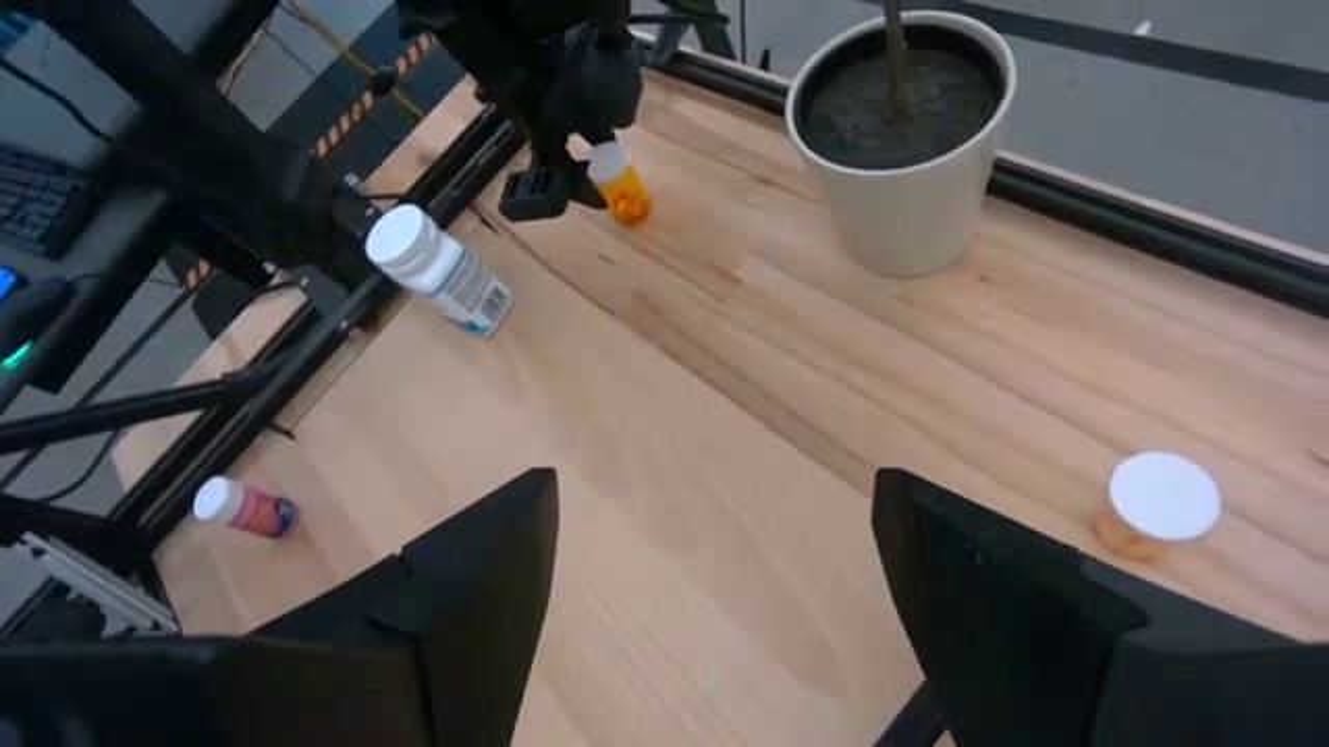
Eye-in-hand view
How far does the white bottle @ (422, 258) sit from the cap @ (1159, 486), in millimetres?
Roughly 401 mm.
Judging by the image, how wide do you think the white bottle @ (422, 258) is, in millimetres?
I'd put it at 37 mm.
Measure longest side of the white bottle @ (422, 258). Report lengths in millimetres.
Estimated 90 mm.
